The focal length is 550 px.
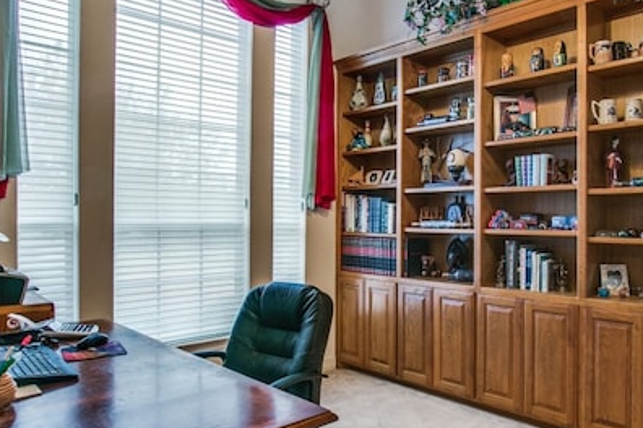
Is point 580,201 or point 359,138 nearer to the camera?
point 580,201

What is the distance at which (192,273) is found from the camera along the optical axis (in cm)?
381

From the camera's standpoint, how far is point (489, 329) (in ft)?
10.9

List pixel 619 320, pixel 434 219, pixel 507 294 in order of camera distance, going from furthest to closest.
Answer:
pixel 434 219 > pixel 507 294 > pixel 619 320

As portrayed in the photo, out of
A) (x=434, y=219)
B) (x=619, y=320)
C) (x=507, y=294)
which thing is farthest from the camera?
(x=434, y=219)

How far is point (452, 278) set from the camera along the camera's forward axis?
148 inches

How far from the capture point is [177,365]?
6.50 feet

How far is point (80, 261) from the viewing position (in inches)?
132

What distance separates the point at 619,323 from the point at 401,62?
2.33m

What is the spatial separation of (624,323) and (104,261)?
116 inches

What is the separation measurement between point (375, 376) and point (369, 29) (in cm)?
291

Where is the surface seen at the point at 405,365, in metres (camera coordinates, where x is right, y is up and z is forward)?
(0.61, -1.10, 3.89)

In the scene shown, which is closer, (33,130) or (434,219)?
(33,130)

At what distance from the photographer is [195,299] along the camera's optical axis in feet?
12.6

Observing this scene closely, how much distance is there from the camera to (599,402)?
273 cm

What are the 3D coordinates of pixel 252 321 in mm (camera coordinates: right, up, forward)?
(-302, -490, 2529)

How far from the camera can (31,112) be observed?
3.22 metres

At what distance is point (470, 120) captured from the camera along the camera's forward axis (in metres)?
3.51

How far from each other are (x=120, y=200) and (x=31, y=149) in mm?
530

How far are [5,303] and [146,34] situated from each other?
1830mm

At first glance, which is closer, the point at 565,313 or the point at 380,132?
the point at 565,313

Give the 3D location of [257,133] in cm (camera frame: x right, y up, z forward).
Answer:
(-44, 57, 403)

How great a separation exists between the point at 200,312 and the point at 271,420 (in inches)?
99.4
